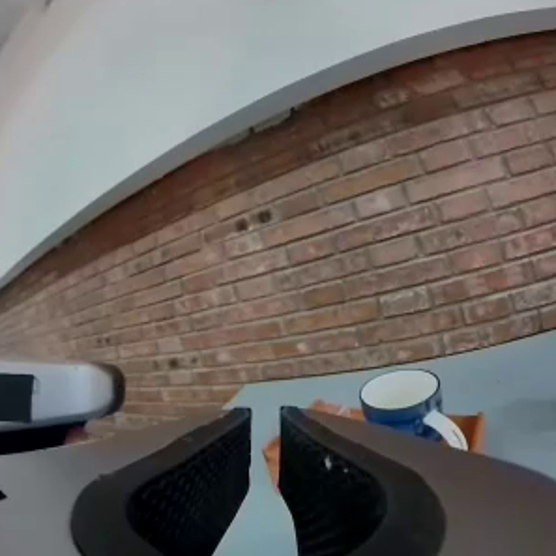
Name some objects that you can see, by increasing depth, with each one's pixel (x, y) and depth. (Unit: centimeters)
blue and white cup: [409, 401], 21.9 cm
orange cloth: [472, 427], 24.5 cm

